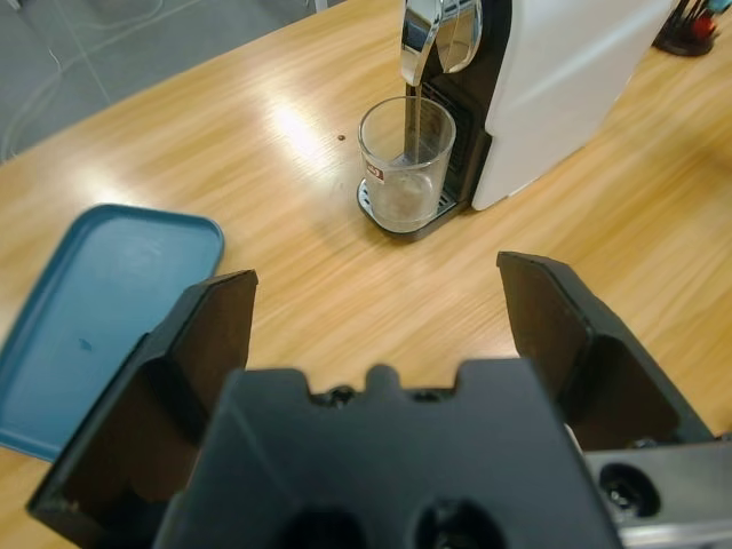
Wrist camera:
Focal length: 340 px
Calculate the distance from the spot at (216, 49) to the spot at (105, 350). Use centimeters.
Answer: Close to 198.7cm.
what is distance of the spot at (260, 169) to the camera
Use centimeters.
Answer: It's roughly 38.5cm from the lens.
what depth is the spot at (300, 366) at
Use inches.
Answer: 11.5in, roughly.
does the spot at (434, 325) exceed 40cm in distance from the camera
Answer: No
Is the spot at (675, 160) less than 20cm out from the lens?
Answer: No
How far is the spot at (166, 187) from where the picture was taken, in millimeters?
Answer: Its depth is about 380mm.
